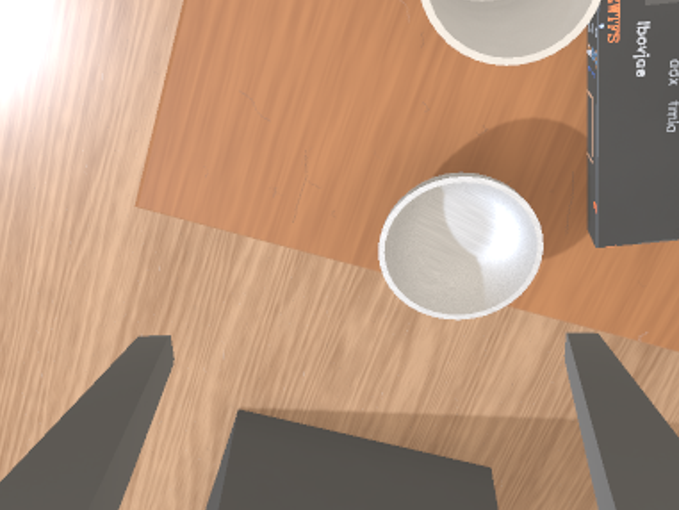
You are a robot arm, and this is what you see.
**Question:** I'd like the distance from the camera to the bowl at (x=460, y=246).
**Answer:** Close to 45.9 cm.

**Question:** For this photo, is pixel (x=530, y=295) or pixel (x=646, y=134) closer to the camera?
**Answer:** Pixel (x=646, y=134).

**Question:** Quick one: depth of pixel (x=29, y=254)?
**Answer:** I'd say 154.1 cm.

**Question:** How distant is pixel (x=145, y=0) from pixel (x=626, y=198)?
**Answer:** Best guess: 104.7 cm.

